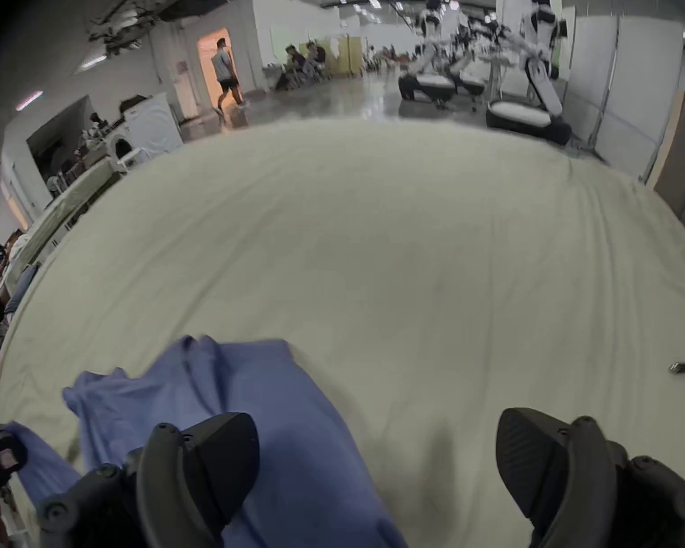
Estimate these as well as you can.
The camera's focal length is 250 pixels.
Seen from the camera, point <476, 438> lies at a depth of 4 in.
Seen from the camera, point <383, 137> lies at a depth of 18 in.
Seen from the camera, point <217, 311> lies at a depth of 8 in.
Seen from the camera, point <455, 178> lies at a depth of 12 in.
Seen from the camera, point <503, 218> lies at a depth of 10 in.
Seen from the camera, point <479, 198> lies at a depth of 11 in.
